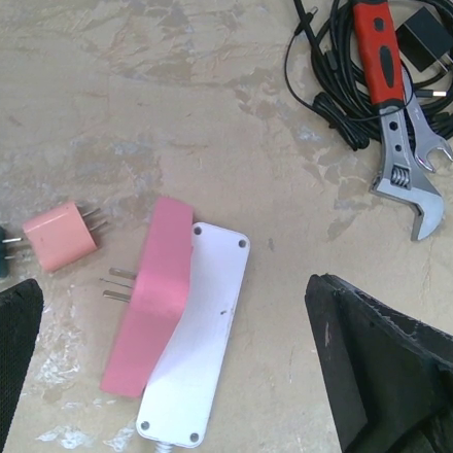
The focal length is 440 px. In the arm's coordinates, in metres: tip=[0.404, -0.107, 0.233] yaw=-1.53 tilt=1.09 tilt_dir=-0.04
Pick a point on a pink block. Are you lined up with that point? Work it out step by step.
Pink block: at (161, 290)
Spot straight below the gripper: (163, 296)
Offset right in the image ≈ -0.002 m
Offset up in the image ≈ 0.003 m
Image right, in the arm's axes = (cos(yaw), sin(yaw)) = (cos(-1.53), sin(-1.53)) = (0.041, -0.999)
Image up, in the arm's axes = (-sin(yaw), cos(yaw)) = (0.999, 0.041)
Move = offset right · image right + offset up · image up = -0.002 · (0.041, -0.999) + 0.003 · (0.999, 0.041) = (0.003, 0.002) m
Target = tip + move = (0.404, -0.107) + (0.003, 0.002) = (0.407, -0.105) m
Distance to move = √(0.003² + 0.002²) = 0.004 m
Lined up (within 0.02 m)? 0.004 < 0.02, so yes
